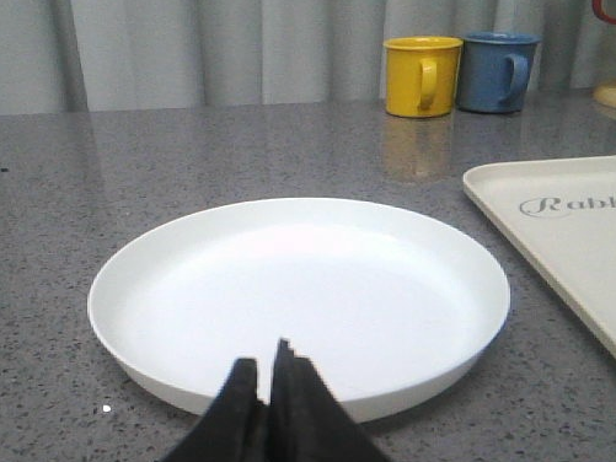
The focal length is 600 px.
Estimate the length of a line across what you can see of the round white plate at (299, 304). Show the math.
Physical size ≈ 16.8 cm
Edge pixels: (88, 298), (507, 317)
Size in the image = sqrt((507 - 88)^2 + (317 - 298)^2) = 419 px
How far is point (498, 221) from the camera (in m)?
0.337
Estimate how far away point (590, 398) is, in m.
0.217
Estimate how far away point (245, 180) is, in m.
0.460
